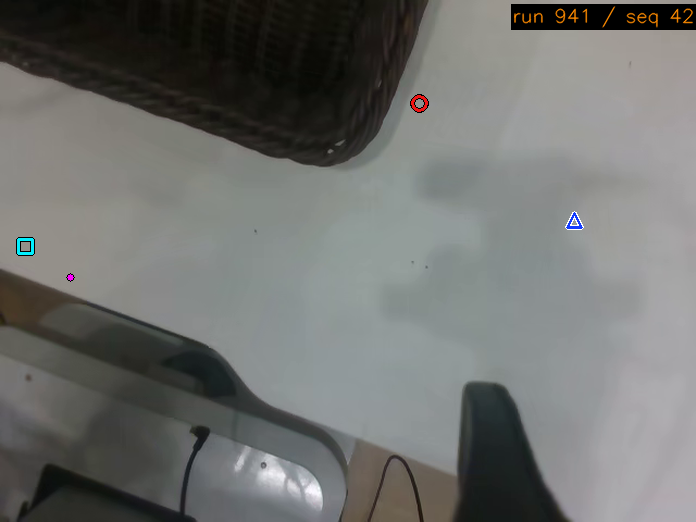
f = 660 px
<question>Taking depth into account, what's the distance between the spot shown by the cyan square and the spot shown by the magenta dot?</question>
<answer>around 38 millimeters</answer>
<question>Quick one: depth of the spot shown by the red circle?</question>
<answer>around 427 millimeters</answer>
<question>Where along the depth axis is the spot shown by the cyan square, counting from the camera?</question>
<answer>around 464 millimeters</answer>
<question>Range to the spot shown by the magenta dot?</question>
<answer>around 464 millimeters</answer>
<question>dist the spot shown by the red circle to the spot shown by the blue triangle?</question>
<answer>around 124 millimeters</answer>
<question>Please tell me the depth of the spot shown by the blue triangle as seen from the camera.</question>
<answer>around 426 millimeters</answer>
